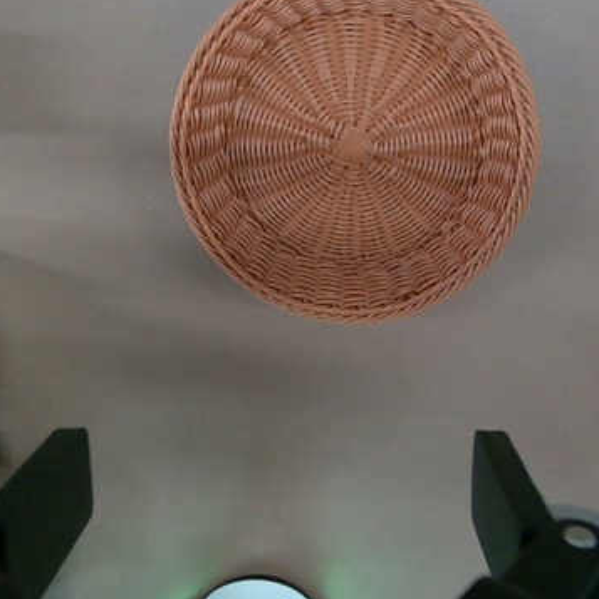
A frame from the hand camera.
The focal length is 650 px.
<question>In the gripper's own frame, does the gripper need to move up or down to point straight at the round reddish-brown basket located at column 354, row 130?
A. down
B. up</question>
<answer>B</answer>
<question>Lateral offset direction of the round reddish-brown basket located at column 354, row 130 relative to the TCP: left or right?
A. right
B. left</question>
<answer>A</answer>
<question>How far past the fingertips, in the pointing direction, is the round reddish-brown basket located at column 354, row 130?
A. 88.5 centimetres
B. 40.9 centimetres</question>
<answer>B</answer>
